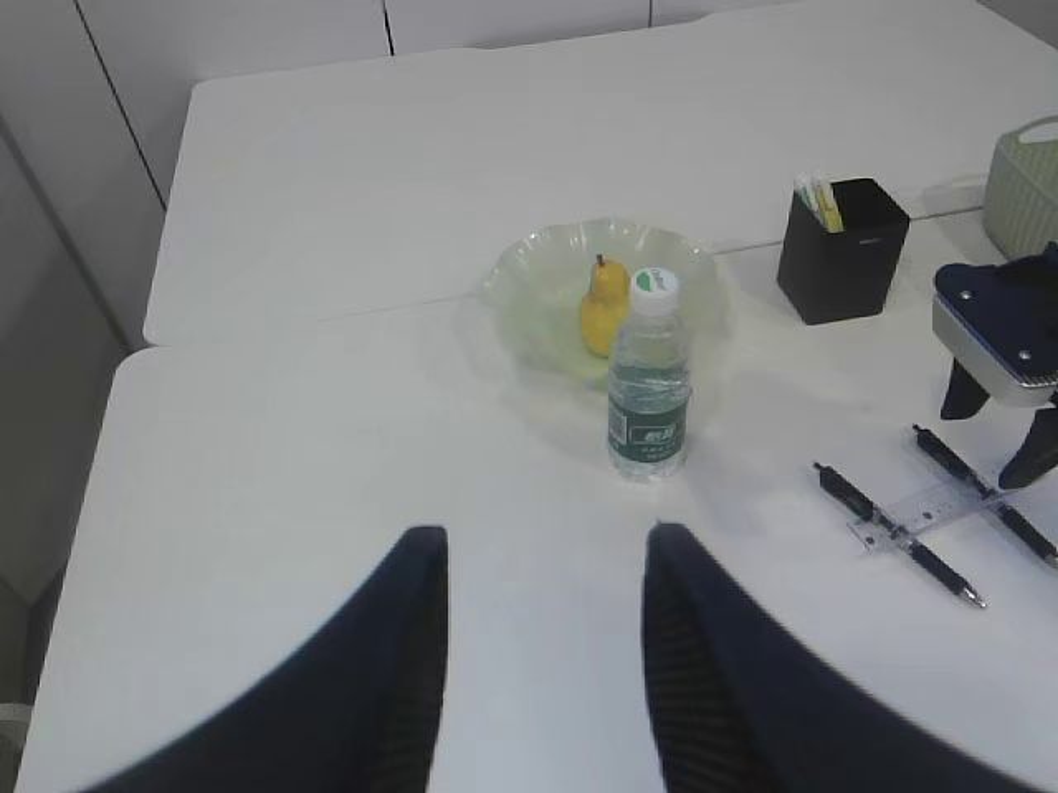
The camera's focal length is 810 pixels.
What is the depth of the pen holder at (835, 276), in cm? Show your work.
Real size ≈ 12.8 cm
Edge pixels: (828, 321), (857, 180)
Size in pixels = √((857 - 828)² + (321 - 180)²) = 144 px
Distance = focal length × real size / size in pixels = 810 × 12.8 / 144 = 72.0 cm
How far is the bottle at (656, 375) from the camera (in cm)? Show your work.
Real size ≈ 5.3 cm
Edge pixels: (610, 375), (688, 375)
Size in pixels = 688 - 610 = 78 px
Distance = focal length × real size / size in pixels = 810 × 5.3 / 78 = 55.0 cm
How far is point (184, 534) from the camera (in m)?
0.62
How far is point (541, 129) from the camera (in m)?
1.05
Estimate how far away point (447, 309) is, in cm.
79.5
